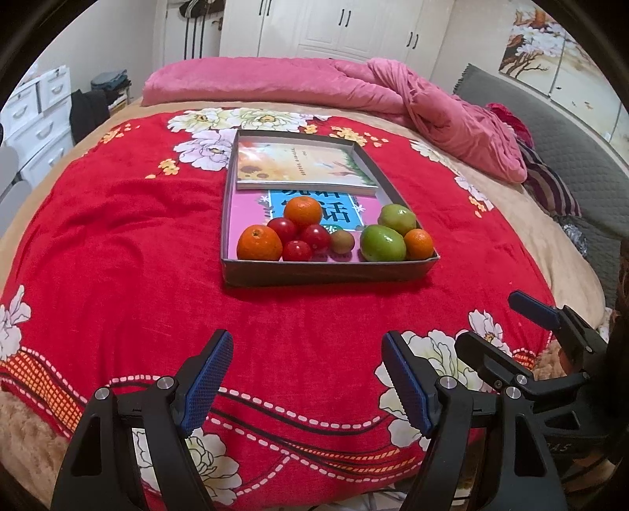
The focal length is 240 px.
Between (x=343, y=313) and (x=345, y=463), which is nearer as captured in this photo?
(x=345, y=463)

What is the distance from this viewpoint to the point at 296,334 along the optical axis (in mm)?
195

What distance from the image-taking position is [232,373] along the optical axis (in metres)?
0.16

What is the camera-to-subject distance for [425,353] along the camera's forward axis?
0.20 m

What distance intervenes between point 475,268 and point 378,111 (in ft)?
2.30

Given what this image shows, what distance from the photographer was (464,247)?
1.027ft

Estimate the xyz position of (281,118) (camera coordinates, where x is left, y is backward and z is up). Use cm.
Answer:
(6.4, -47.3, 34.3)

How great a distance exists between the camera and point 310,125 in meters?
0.47

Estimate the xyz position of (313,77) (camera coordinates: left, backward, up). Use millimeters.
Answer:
(-14, -625, 639)

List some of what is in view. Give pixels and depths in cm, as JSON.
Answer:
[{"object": "big green fruit", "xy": [382, 244], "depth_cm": 22.8}, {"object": "shallow grey cardboard tray", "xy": [330, 271], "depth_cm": 21.4}, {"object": "yellow flowery cover", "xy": [303, 165], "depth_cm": 34.7}, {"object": "small brownish-green kiwi-like fruit", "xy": [341, 241], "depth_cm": 24.1}]

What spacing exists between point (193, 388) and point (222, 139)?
0.42 meters

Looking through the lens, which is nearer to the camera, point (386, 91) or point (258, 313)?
point (258, 313)

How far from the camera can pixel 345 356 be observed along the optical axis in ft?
0.62

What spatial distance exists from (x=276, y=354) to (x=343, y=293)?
0.285ft

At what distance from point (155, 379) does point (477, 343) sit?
21.7 cm

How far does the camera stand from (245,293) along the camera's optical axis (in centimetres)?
20.6

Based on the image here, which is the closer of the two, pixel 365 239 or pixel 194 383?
pixel 194 383

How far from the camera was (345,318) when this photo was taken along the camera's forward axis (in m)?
0.21
